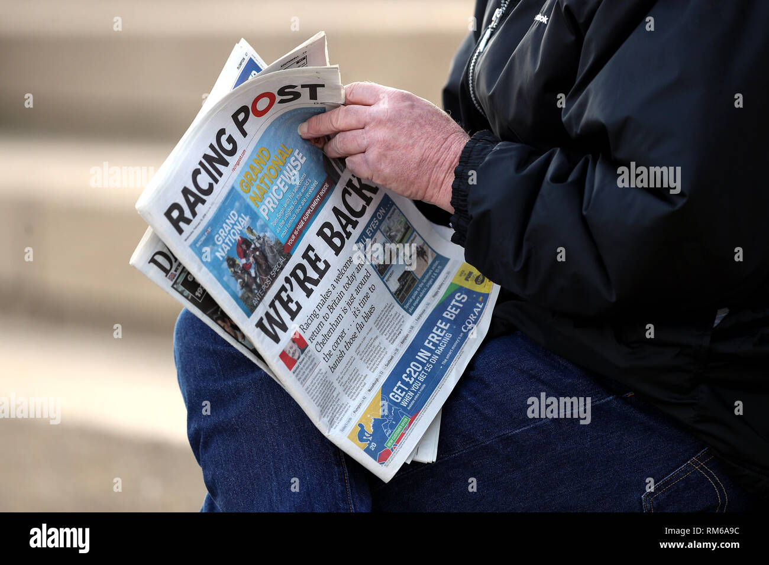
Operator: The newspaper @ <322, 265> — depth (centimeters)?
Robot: About 99.4 cm
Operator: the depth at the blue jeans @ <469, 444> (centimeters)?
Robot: About 100.7 cm
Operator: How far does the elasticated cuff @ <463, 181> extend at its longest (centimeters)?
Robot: About 10.8 cm
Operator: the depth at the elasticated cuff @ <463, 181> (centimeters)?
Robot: About 95.8 cm
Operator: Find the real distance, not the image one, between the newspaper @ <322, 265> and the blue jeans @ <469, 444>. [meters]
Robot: About 0.230 m
